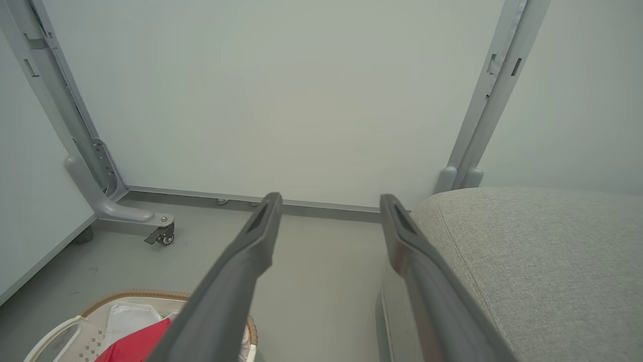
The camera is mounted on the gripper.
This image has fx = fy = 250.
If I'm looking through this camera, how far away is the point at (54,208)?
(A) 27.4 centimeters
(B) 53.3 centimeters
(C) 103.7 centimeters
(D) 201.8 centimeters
B

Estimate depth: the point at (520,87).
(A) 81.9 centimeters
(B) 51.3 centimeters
B

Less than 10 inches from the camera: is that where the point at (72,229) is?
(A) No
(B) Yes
A

